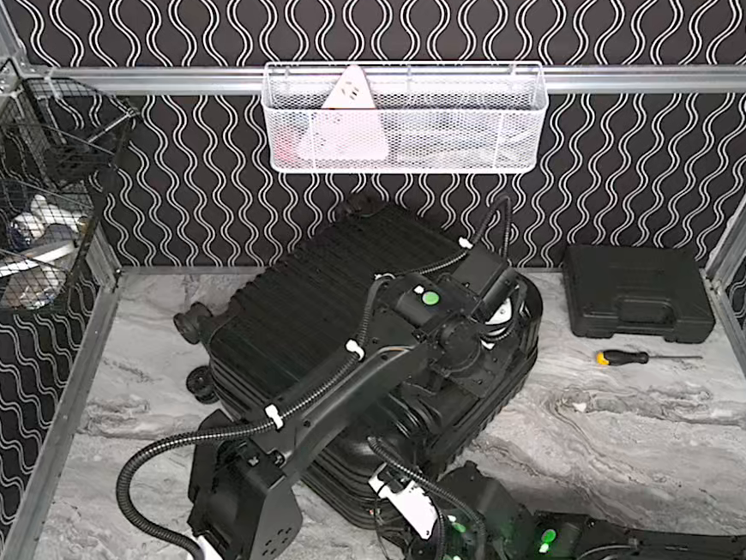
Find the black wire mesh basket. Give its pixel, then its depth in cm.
(14, 225), 85.5 cm
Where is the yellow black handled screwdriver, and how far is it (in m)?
(606, 357), 1.077 m
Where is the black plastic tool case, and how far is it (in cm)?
(650, 292), 112.6 cm
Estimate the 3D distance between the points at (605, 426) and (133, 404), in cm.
75.9
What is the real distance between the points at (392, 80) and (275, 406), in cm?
60.0
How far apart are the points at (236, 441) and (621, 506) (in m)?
0.619
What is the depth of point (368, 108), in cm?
91.1
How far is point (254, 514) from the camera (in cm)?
51.2
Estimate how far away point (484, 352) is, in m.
0.753
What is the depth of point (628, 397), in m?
1.051
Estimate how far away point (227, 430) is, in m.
0.527
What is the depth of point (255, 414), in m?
0.539
